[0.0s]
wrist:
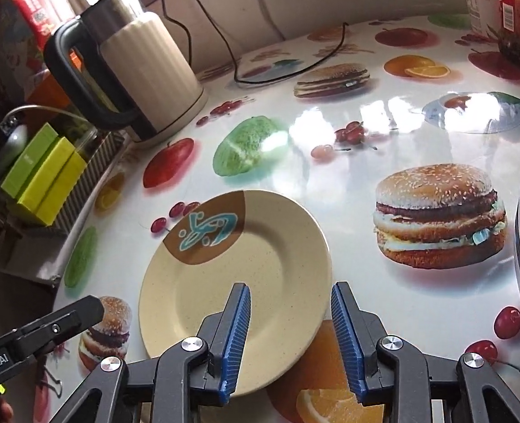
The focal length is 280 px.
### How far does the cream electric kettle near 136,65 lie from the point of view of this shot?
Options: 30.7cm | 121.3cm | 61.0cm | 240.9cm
30.7cm

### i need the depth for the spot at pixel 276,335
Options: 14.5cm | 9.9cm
14.5cm

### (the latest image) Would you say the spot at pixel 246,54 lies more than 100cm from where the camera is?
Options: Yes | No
No

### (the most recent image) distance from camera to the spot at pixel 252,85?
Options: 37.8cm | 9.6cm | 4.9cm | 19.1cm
37.8cm

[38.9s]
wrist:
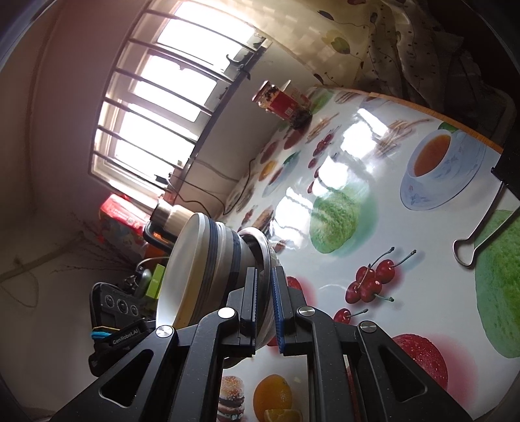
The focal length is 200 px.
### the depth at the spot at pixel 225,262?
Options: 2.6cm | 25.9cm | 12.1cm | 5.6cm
12.1cm

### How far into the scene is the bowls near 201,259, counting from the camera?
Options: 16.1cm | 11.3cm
11.3cm

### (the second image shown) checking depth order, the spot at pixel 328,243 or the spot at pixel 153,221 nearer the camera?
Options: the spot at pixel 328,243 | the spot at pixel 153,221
the spot at pixel 328,243

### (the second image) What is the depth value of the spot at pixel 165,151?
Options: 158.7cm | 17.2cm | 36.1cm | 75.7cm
75.7cm

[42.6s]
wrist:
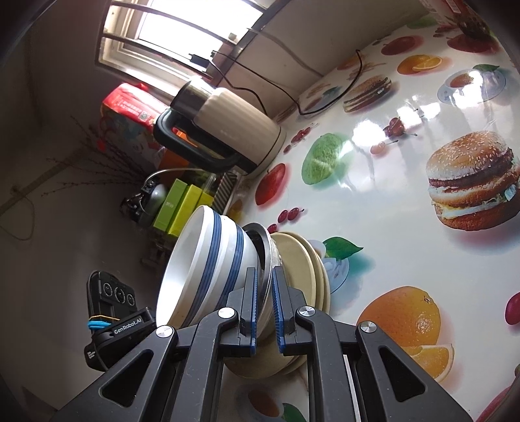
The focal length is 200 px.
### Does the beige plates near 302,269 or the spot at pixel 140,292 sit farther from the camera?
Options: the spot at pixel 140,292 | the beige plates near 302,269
the spot at pixel 140,292

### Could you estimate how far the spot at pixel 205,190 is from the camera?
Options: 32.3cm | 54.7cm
54.7cm

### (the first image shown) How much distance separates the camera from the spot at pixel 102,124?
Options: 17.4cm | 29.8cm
29.8cm

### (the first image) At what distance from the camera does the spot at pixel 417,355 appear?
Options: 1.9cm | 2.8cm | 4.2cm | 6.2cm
6.2cm

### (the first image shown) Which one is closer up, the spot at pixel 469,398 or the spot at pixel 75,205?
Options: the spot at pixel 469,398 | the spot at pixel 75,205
the spot at pixel 469,398

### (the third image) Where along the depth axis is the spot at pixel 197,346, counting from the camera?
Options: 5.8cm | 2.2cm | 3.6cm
5.8cm

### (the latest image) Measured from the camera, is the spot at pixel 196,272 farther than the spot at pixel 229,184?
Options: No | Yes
No

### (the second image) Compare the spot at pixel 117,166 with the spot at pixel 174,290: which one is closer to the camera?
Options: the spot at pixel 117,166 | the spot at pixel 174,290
the spot at pixel 174,290

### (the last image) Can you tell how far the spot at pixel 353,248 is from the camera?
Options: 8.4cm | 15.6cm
15.6cm

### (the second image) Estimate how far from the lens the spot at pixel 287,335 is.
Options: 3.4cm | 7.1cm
7.1cm

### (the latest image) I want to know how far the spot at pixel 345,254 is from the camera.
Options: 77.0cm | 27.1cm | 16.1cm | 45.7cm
16.1cm

